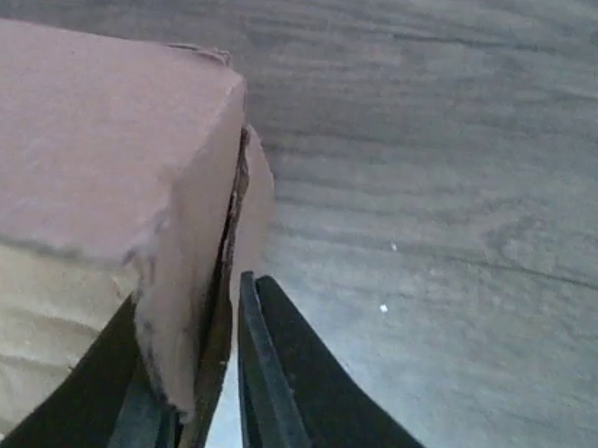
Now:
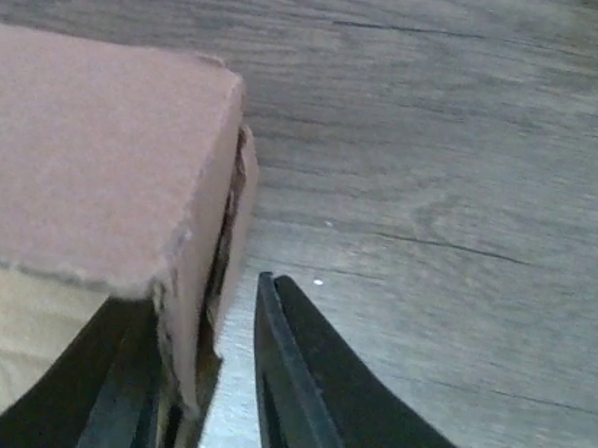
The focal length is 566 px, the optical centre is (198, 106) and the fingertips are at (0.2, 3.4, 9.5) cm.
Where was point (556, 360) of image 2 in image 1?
out of view
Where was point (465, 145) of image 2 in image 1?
[539, 164]
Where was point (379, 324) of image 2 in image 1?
[449, 353]
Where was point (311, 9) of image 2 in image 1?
[370, 23]
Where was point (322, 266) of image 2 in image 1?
[388, 291]
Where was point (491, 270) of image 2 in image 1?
[570, 298]
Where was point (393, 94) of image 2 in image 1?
[460, 111]
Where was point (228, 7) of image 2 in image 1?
[284, 22]
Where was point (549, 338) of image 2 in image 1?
out of view
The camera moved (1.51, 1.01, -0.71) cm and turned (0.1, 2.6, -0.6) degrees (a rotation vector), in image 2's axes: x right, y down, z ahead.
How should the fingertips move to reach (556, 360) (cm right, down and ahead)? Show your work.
Same point in image 1: out of view, so can't triangulate
Depth by eye ≈ 24.8 cm
Right of the camera ≈ 16.0 cm
Down from the camera ≈ 11.3 cm
Offset = (right, down, depth) - fingertips = (16.0, 11.3, 24.8) - (0.2, 3.4, 9.5) = (15.8, 7.9, 15.3) cm
Between the fingers? no
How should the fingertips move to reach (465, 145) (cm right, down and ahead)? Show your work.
Same point in image 1: (539, 164)
Lens distortion: small
With the camera's turn undone = (539, 164) rotated by (-0.1, -2.6, 0.6) degrees = (504, 167)
Shift in x = 504 - 465 = 39 px
Pixels from centre = 504 - 198 = 306 px
Depth = (focal length * move right - pixels from centre * move ahead) / shift = (566 * 1.51 - 306 * (-0.71)) / 39 = (854.66 - (-217.26)) / 39 = 1071.92 / 39 = 27.5 cm
Right of the camera ≈ 13.1 cm
Down from the camera ≈ 1.9 cm
Offset = (right, down, depth) - fingertips = (13.1, 1.9, 27.5) - (0.2, 3.4, 9.5) = (12.9, -1.5, 18.0) cm
Between the fingers? no
